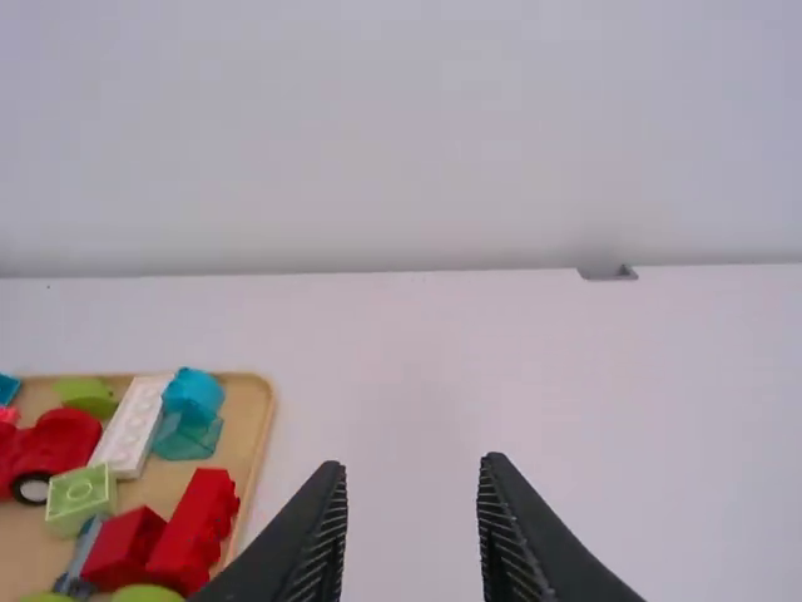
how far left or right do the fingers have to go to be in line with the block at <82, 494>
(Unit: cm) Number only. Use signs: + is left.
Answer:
19.9
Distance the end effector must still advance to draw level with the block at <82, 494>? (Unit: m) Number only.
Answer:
0.142
